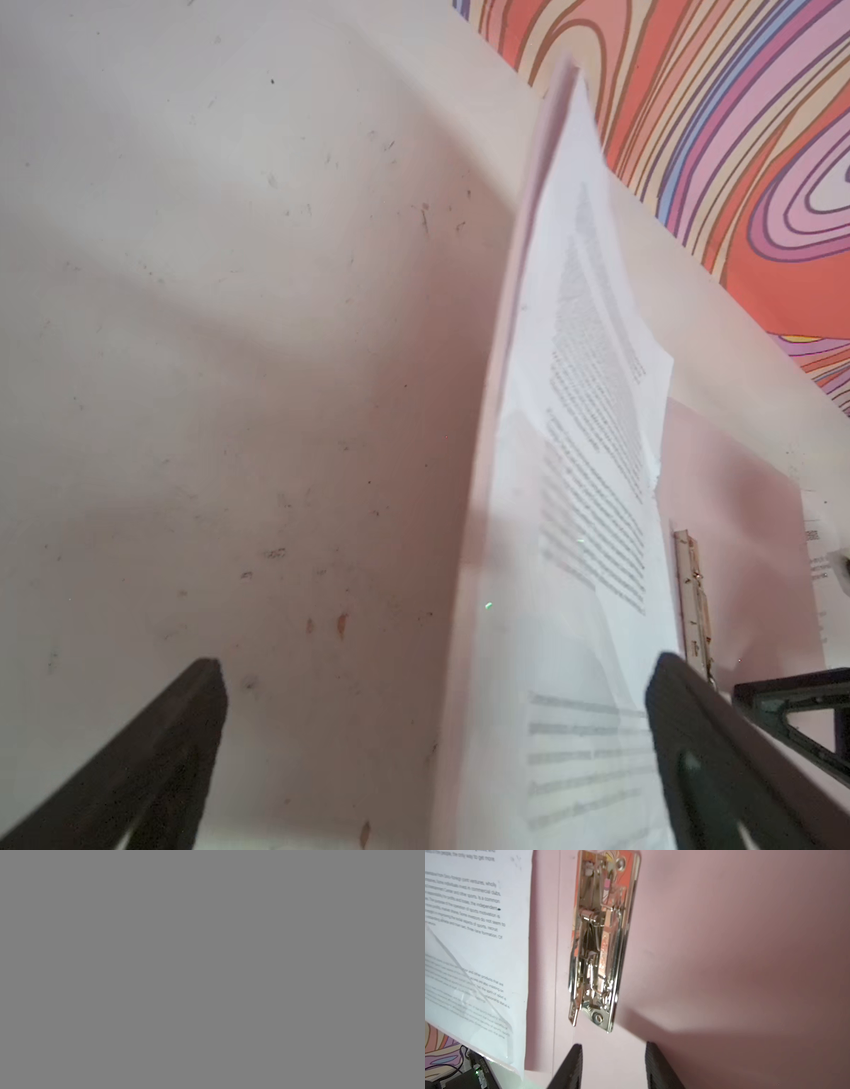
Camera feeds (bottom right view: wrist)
(1) Alignment to the metal clip at 603,937, two components please: lateral and vertical. Report lengths in cm.
Solution: left 0.4 / up 4.9
(2) The metal clip at 603,937 — how far ahead of the fingertips along the approach axis (cm)?
Solution: 3.2
